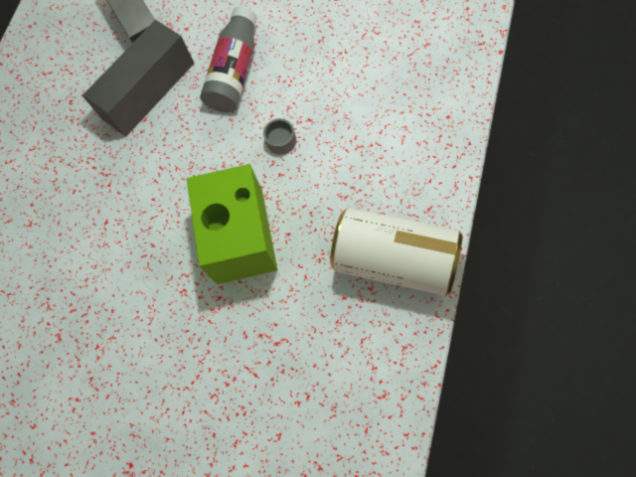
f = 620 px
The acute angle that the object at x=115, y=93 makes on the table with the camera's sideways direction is 52°.
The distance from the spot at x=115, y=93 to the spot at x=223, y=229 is 214 mm.
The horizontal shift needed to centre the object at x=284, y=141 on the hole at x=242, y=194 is 99 mm.
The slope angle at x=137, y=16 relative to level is 0°.
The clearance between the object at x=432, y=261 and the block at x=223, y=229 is 59 mm.
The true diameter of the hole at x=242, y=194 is 16 mm.
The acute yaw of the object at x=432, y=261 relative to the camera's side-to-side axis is 15°.
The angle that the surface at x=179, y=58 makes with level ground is 90°.
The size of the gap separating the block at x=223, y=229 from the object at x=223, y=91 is 101 mm.
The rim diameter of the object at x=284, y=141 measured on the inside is 30 mm.
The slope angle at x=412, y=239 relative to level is 7°.
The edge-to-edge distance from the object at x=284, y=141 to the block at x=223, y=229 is 46 mm.
